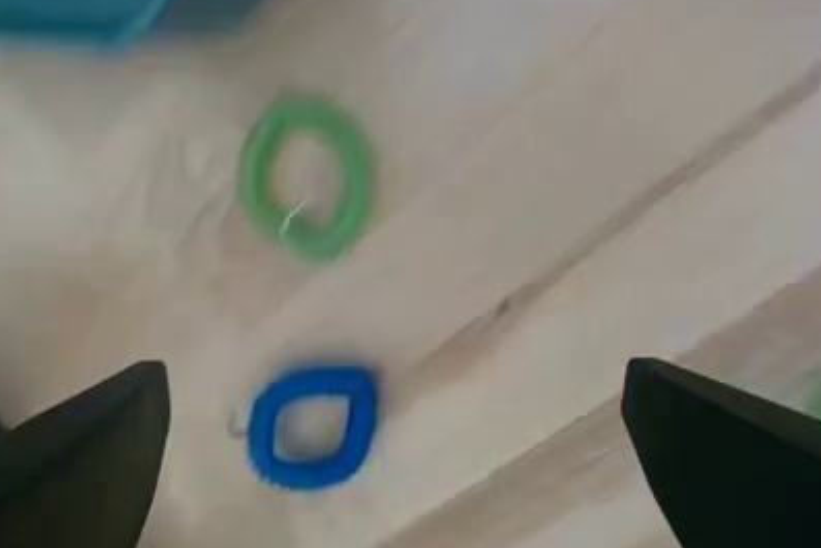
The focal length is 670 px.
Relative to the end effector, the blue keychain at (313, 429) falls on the left.
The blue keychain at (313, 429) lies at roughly 10.6 in from the camera.
